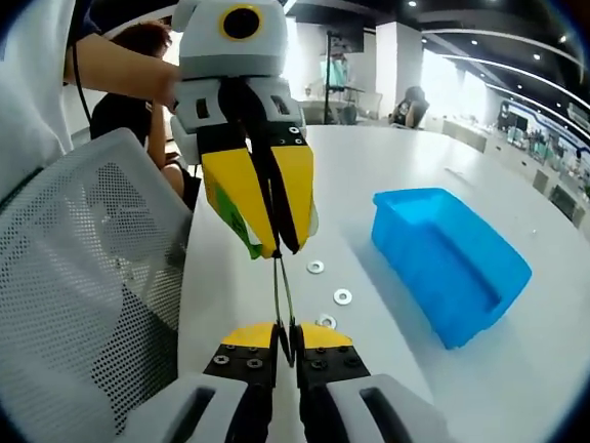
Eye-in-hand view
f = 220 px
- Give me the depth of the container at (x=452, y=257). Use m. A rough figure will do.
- 0.20 m
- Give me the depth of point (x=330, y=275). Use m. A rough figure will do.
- 0.19 m
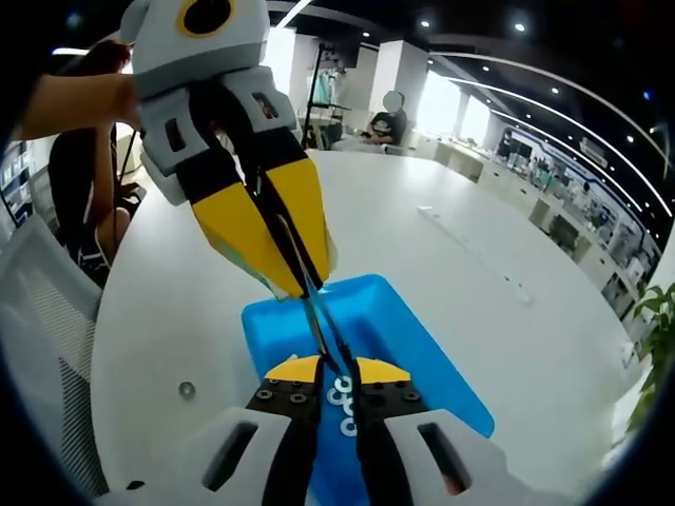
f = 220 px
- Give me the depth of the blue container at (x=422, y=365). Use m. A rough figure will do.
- 0.15 m
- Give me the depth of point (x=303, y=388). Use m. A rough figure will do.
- 0.08 m
